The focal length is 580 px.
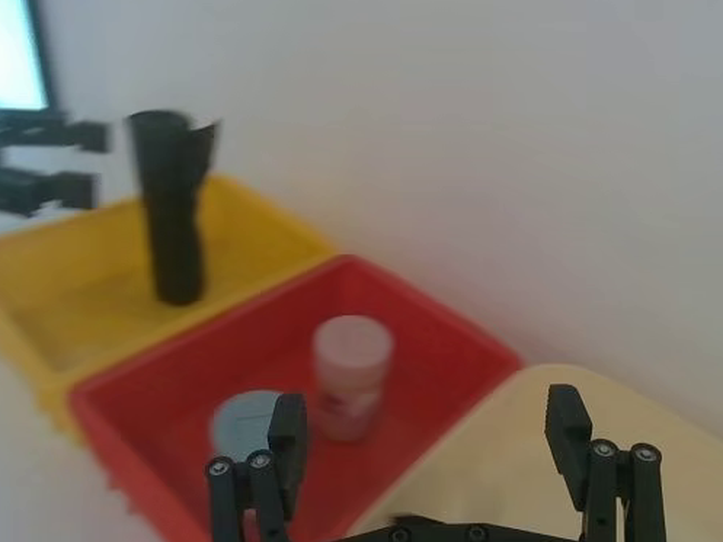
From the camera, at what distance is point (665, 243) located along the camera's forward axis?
362mm

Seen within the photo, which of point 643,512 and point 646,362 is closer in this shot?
point 643,512

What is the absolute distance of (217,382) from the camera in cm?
42.2

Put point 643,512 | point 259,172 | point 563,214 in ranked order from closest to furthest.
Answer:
1. point 643,512
2. point 563,214
3. point 259,172

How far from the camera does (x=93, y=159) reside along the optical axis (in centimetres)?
71.1

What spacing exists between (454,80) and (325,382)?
24.0cm

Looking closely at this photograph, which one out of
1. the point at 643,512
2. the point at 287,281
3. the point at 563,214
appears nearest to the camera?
the point at 643,512

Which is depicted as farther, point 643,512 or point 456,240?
point 456,240

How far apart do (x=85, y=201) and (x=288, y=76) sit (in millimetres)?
296

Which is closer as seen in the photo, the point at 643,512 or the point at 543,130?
the point at 643,512

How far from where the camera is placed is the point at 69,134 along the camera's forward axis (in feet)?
1.18

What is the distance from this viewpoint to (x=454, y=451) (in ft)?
1.13

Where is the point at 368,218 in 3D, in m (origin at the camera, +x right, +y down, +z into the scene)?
(0.008, -0.049, 0.541)

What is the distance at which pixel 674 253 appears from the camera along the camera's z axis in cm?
36.0

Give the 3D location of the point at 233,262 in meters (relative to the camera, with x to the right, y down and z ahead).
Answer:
(-0.123, -0.008, 0.566)

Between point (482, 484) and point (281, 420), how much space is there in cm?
27.6

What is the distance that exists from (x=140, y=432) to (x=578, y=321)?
1.053 feet

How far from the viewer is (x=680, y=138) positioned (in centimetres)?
33.5

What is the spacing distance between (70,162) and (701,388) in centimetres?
69.0

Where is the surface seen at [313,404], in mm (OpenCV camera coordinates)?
(-35, 100, 433)

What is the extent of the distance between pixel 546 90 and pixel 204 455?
337 millimetres

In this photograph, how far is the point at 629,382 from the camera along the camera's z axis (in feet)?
1.36

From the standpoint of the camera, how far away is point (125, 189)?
2.171ft
